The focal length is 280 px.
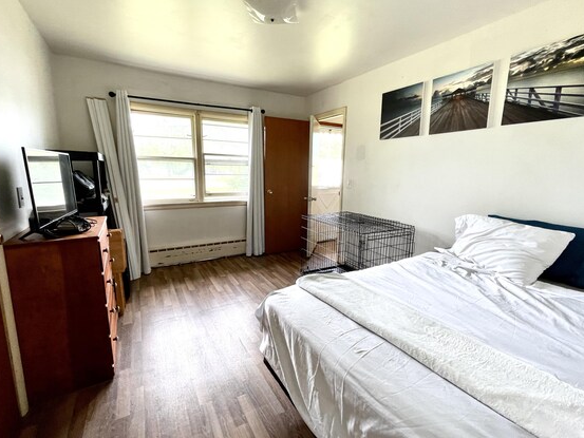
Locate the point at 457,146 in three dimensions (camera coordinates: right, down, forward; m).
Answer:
(1.42, -0.63, 2.37)

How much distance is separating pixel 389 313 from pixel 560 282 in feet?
4.26

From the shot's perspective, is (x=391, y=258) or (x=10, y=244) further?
(x=391, y=258)

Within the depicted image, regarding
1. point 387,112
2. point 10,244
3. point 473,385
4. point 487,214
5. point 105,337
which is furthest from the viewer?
point 387,112

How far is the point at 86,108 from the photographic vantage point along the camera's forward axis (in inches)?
117

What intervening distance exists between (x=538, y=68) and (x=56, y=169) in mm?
3227

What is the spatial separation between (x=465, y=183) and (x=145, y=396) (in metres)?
2.79

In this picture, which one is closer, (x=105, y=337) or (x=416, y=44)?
(x=105, y=337)

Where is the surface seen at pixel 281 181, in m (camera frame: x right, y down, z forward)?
(-0.16, -0.59, 4.22)

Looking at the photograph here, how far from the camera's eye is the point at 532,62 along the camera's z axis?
189 cm

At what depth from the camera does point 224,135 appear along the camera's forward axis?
3865 millimetres

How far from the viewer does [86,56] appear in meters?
2.84

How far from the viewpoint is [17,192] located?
1.68 meters

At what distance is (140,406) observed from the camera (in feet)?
5.07

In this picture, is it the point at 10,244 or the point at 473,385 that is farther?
the point at 10,244

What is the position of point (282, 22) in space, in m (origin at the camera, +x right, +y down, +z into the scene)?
(-0.07, -1.44, 2.02)

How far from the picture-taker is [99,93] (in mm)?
3016

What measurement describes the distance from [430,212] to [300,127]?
2392mm

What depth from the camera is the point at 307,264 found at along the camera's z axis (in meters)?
3.89

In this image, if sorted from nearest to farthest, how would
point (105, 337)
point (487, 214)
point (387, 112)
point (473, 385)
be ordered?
point (473, 385) < point (105, 337) < point (487, 214) < point (387, 112)

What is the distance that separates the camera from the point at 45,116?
7.97 ft

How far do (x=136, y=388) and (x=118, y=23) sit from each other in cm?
267

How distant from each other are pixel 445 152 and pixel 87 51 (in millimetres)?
3565
